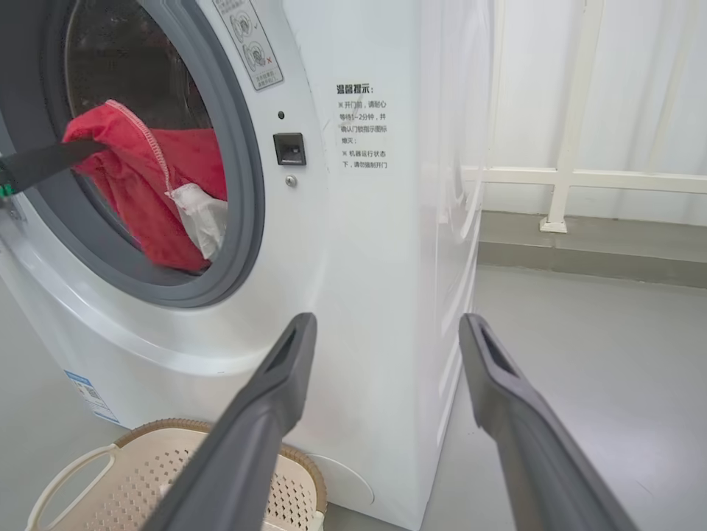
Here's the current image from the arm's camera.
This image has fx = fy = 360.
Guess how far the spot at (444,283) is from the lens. 31.9 centimeters
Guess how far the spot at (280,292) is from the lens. 31.5 centimeters
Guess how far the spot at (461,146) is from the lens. 31.3 centimeters
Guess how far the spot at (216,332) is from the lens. 38.3 centimeters
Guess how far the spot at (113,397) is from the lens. 53.6 centimeters
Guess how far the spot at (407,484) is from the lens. 35.0 centimeters
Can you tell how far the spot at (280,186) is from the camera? 26.3 centimeters
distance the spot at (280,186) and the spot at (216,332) 19.6 centimeters
